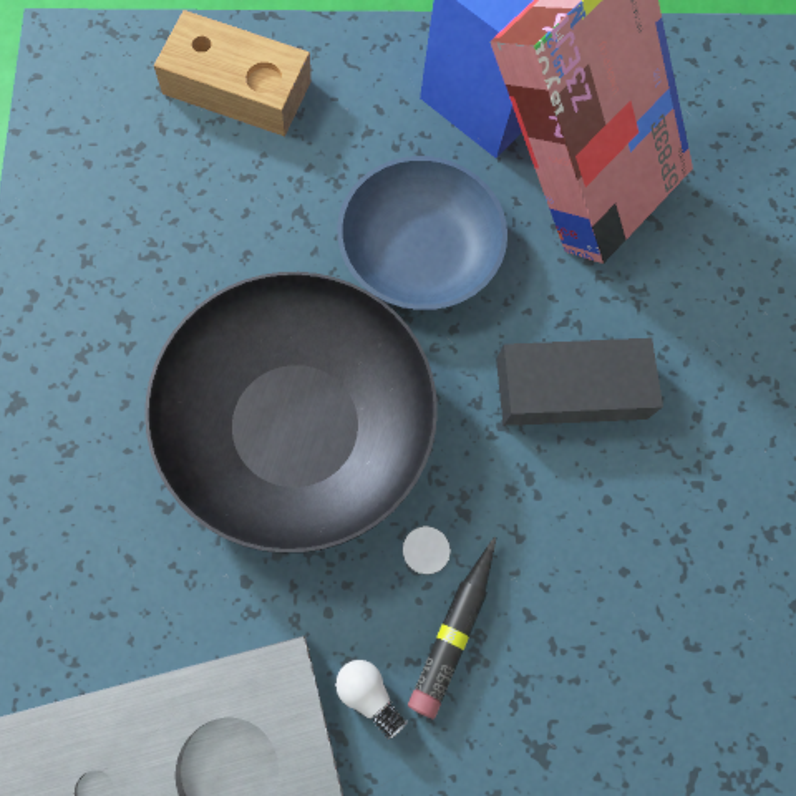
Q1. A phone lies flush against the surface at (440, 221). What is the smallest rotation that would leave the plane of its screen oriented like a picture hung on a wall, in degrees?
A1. roughly 88 degrees

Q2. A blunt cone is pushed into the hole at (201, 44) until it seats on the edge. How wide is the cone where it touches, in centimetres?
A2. roughly 1.2 centimetres

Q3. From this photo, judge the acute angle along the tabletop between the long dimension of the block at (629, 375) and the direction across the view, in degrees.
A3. roughly 4 degrees

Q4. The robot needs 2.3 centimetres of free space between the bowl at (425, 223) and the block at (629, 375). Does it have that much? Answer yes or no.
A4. yes

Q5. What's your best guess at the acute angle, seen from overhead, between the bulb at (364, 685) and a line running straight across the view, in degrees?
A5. roughly 48 degrees

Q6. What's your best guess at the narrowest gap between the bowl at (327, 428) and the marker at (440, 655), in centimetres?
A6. roughly 5.4 centimetres

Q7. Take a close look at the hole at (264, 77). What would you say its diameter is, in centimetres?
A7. roughly 2.2 centimetres

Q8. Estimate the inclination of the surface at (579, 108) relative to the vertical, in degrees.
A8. roughly 36 degrees

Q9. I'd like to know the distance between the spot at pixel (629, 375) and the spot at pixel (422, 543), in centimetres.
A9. roughly 14.4 centimetres

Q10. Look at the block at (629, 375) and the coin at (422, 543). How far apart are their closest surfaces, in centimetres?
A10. roughly 7.0 centimetres

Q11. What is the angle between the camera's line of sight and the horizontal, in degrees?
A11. roughly 73 degrees

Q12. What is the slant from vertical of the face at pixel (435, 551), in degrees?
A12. roughly 90 degrees

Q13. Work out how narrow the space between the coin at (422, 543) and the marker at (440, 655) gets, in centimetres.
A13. roughly 1.2 centimetres

